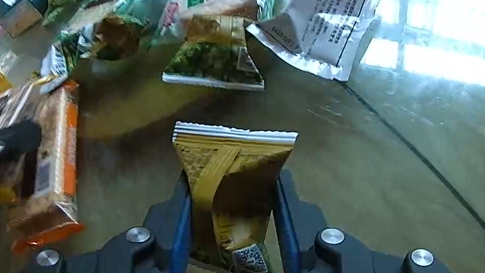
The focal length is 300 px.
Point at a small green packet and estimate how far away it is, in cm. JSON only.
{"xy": [212, 57], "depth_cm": 15.8}
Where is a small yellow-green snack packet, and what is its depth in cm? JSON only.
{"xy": [231, 166], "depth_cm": 10.0}
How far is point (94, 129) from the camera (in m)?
0.21
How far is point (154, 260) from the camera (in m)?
0.07
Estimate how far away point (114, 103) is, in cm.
22.2
